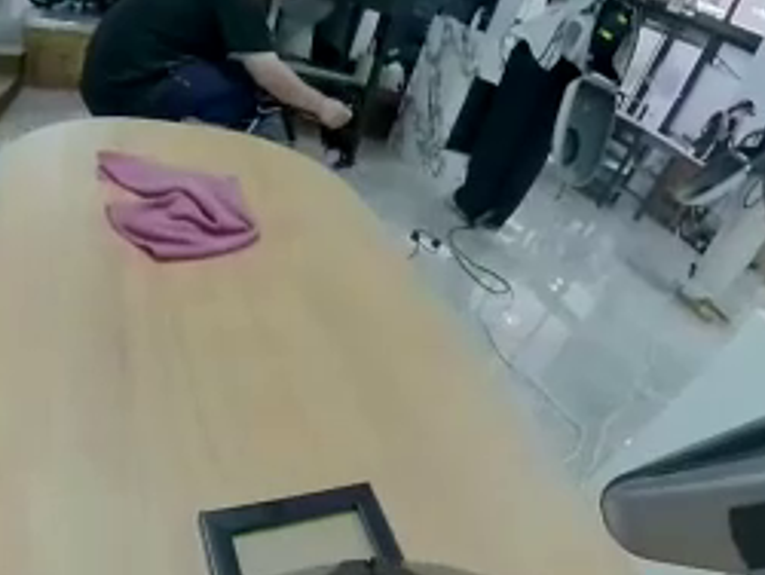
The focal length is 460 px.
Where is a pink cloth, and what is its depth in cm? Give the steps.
Location: (175, 212)
Endpoints: (112, 201), (259, 232)
Size in the image = √((259 - 112)² + (232 - 201)²) = 150 px
Physical size ≈ 16.1 cm
Depth = focal length · physical size / size in the image = 460 · 16.1 / 150 = 49.4 cm
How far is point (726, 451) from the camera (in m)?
0.12
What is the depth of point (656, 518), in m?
0.12
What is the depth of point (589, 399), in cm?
131.8
